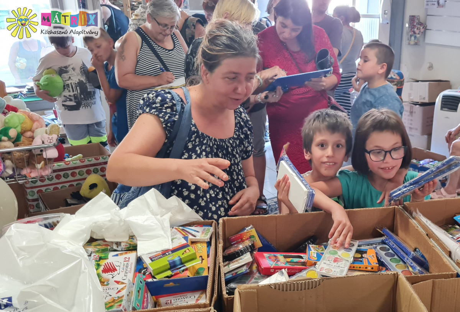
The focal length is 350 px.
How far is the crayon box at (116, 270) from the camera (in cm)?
83.5
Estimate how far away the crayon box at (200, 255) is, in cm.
86.6
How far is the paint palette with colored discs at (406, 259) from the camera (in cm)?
90.8
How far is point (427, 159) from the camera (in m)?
2.277
